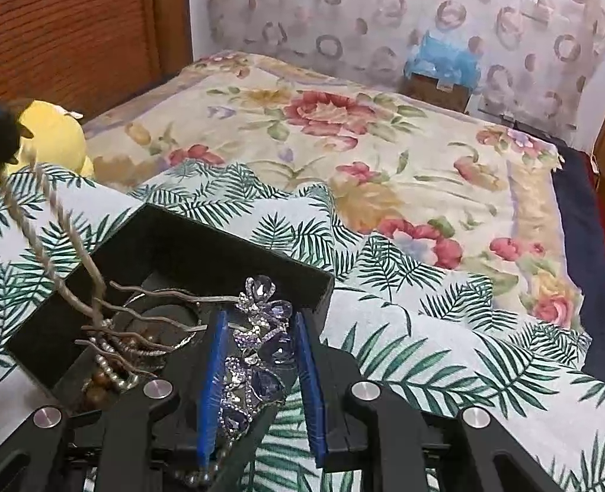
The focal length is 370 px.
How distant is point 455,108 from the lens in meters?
1.523

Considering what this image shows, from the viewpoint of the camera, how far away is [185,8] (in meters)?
1.712

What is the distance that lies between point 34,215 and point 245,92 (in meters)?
0.932

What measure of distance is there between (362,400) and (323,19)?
2.030m

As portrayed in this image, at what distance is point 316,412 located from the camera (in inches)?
2.98

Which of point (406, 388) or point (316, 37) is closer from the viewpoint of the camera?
point (406, 388)

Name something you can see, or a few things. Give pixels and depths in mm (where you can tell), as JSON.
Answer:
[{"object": "necklace", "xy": [32, 240]}, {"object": "open black box", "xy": [169, 240], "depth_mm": 216}, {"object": "palm-leaf cloth", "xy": [471, 364], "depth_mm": 207}, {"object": "floral cover", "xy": [352, 139], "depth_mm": 942}]

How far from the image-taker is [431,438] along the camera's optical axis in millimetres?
69

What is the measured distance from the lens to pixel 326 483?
0.525 ft

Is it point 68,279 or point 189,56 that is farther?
point 189,56

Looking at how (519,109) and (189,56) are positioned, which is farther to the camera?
(189,56)

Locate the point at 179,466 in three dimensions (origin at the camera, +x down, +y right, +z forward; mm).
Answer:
(48, -25, 65)

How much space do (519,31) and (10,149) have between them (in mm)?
1998

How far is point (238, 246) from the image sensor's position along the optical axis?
19.6cm

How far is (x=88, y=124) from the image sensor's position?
78.7cm

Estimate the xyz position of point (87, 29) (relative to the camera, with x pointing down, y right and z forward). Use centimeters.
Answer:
(-63.3, -60.9, 78.8)

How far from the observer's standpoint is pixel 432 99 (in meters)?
1.531

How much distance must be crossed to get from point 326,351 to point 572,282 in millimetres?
789
